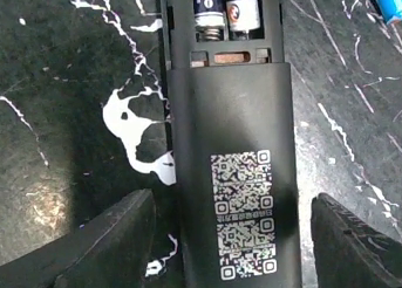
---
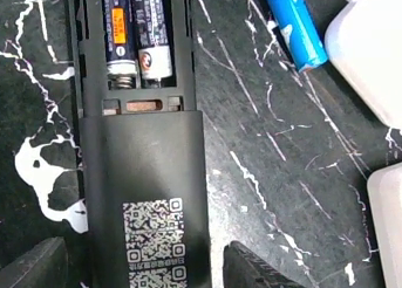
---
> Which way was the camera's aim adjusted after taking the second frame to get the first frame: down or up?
down
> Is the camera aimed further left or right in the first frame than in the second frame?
left
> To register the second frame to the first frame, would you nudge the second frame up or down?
up
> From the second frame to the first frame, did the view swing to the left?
yes
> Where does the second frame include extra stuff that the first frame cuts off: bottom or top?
top
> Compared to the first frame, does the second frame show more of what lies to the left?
no
